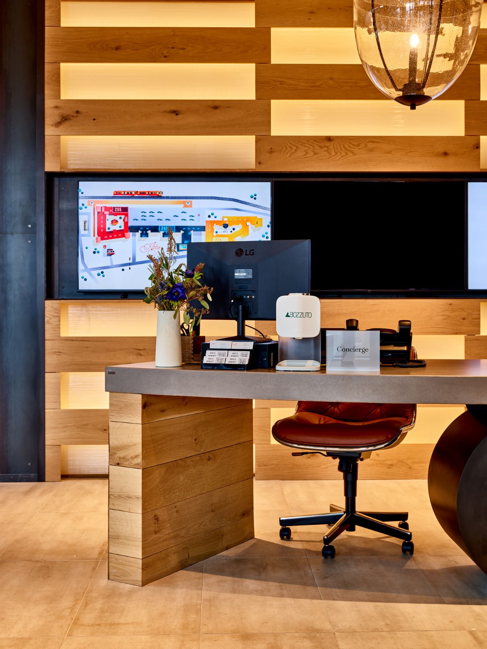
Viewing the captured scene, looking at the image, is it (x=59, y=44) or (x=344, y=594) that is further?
(x=59, y=44)

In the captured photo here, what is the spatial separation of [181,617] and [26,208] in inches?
115

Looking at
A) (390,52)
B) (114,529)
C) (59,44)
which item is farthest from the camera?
(59,44)

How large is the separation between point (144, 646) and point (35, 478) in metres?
2.34

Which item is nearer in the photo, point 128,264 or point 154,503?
point 154,503

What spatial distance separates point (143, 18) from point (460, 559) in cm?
381

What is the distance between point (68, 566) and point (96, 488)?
127 cm

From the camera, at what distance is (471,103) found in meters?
4.07

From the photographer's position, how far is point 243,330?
259 centimetres

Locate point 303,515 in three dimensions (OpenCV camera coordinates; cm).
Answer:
(32, 100, 314)

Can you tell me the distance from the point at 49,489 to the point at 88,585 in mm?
1577

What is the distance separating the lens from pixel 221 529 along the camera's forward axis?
2.73m

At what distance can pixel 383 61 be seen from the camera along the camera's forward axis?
1.97 metres

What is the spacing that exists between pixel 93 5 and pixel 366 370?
3314 millimetres

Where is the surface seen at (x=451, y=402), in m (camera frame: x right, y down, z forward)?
(0.72, 0.27, 2.08)

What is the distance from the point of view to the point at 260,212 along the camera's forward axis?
4.05 m

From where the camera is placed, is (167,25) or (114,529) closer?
(114,529)

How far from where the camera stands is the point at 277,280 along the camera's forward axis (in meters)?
2.55

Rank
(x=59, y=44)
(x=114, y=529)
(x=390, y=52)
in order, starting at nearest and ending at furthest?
(x=390, y=52) < (x=114, y=529) < (x=59, y=44)

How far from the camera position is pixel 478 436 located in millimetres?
2393

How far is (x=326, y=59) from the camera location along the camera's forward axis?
4.12 m

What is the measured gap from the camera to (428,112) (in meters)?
4.12

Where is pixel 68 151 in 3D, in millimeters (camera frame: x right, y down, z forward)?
(-1196, -1180, 4074)
